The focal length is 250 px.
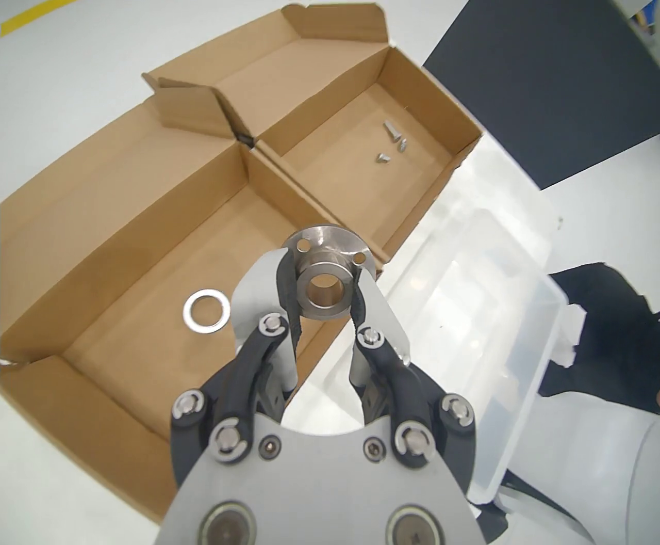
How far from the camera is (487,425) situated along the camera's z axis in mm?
367

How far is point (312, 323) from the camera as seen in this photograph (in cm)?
32.1

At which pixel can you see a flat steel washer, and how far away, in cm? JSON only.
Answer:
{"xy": [206, 310], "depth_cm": 29.0}

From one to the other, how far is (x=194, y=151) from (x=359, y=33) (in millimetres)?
361

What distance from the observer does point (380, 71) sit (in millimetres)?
425

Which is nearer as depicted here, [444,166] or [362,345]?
[362,345]

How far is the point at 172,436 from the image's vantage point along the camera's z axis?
6.3cm

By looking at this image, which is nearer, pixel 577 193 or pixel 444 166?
pixel 444 166

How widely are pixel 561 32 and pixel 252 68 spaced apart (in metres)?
0.967

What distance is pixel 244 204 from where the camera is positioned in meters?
0.329

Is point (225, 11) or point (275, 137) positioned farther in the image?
point (225, 11)

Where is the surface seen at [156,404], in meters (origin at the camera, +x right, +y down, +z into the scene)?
(-0.177, 0.138, 0.255)

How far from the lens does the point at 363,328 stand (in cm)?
9.1

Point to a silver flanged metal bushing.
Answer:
(324, 279)

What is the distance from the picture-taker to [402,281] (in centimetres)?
37.4

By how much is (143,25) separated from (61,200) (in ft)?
4.830

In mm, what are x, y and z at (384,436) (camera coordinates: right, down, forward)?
(16, 40, 60)

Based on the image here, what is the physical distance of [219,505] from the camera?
1.92 inches

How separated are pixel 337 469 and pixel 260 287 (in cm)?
6.1
